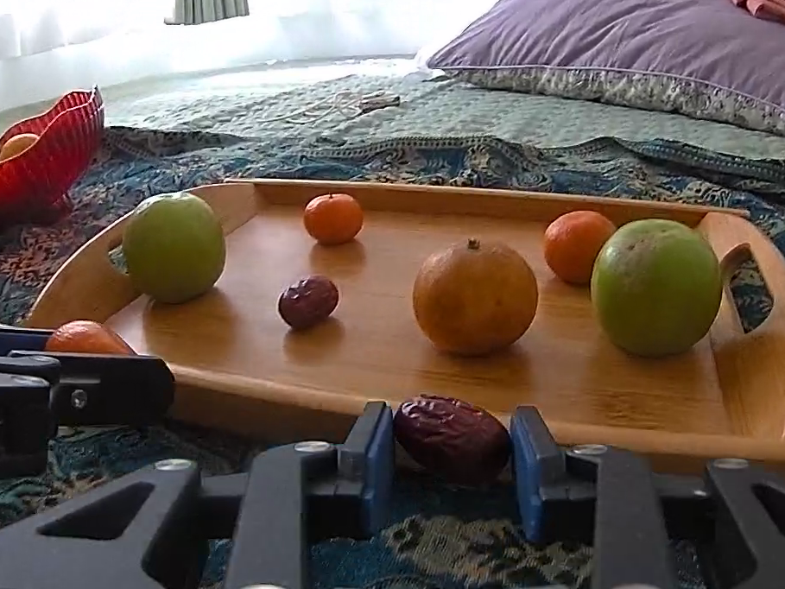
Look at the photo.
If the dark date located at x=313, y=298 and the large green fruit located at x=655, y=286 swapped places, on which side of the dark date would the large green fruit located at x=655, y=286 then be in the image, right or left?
left

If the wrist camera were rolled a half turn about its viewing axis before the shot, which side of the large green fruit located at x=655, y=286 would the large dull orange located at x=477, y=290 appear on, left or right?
right

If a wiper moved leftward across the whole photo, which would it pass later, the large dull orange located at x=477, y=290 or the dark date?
the dark date

